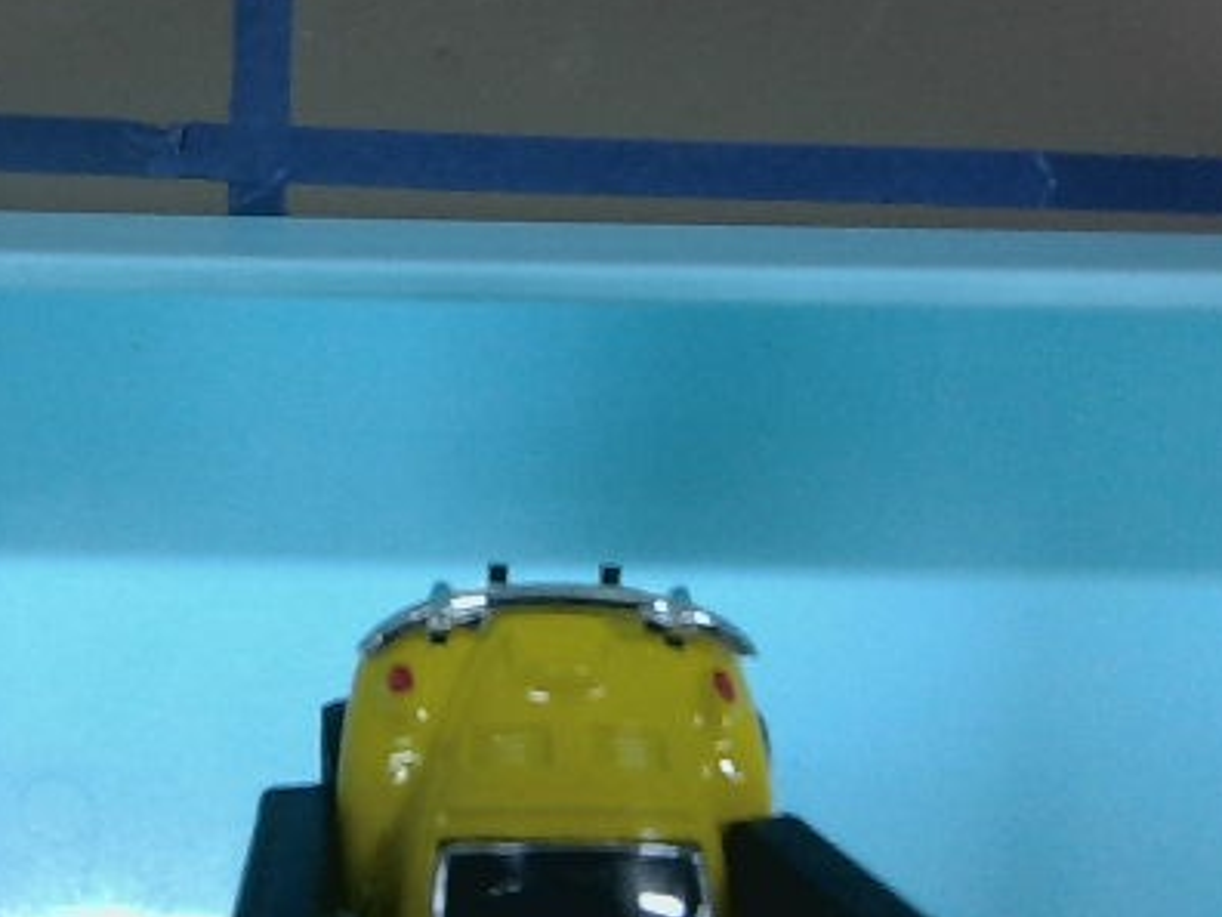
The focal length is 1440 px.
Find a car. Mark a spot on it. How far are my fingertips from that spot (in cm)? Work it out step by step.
Where the fingertips would meet: pixel (537, 869), depth: about 16.0 cm
Car: pixel (556, 878), depth: about 13.3 cm
Forward = object depth - fingertip depth = 13.3 - 16.0 = -2.7 cm
Right of the fingertips: about 0.0 cm
Down from the fingertips: about -0.9 cm
Total distance = sqrt(forward^2 + right^2 + down^2) = sqrt((-2.7)^2 + 0.0^2 + (-0.9)^2) = 2.8 cm
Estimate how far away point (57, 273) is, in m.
0.159
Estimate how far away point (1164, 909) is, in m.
0.267
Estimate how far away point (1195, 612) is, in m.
0.255
